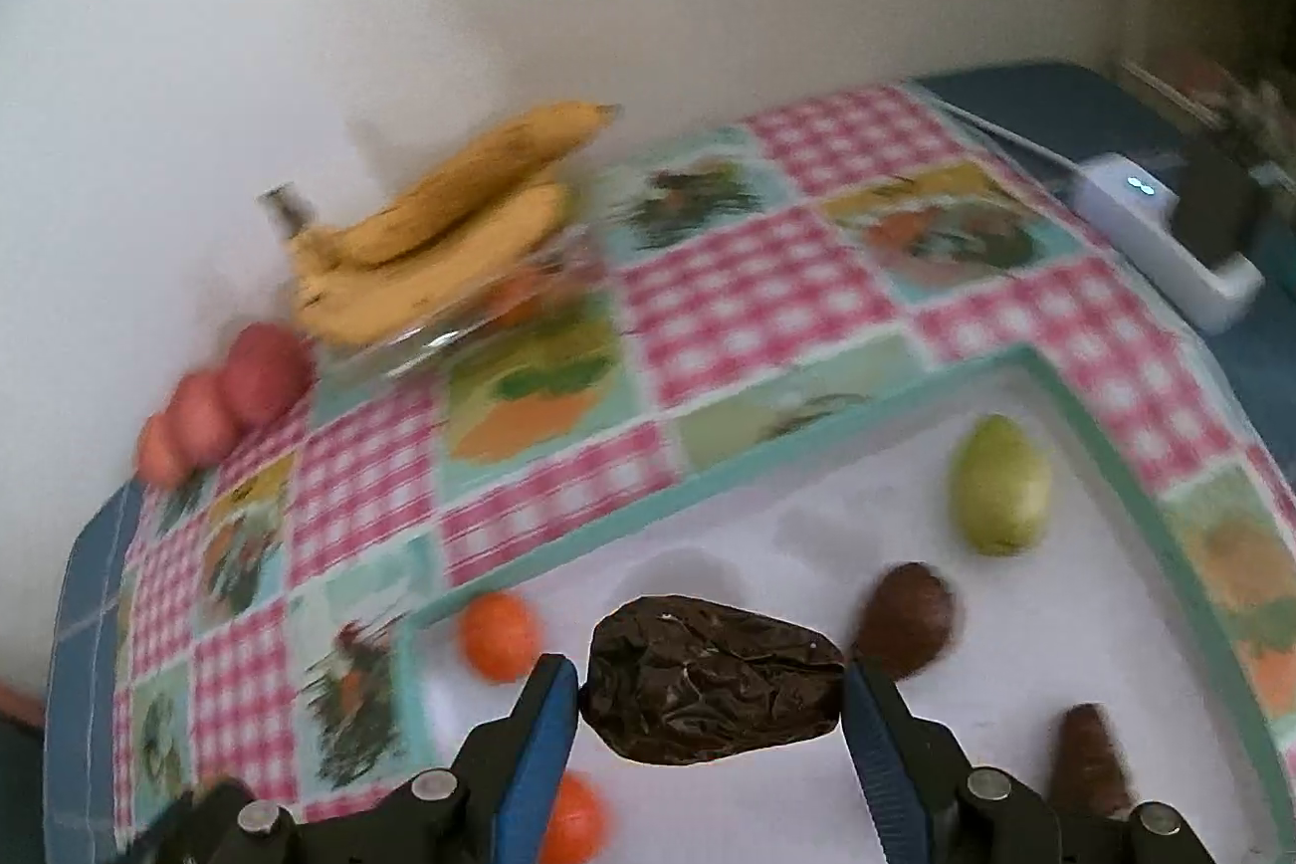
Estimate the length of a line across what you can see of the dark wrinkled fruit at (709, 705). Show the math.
Actual size ~ 3.2 cm
Opposite edges: (702, 761), (722, 605)
Size in the image = sqrt((722 - 702)**2 + (761 - 605)**2) = 157 px
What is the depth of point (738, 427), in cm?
26.3
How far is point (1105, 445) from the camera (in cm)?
19.3
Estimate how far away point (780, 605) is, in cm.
22.7
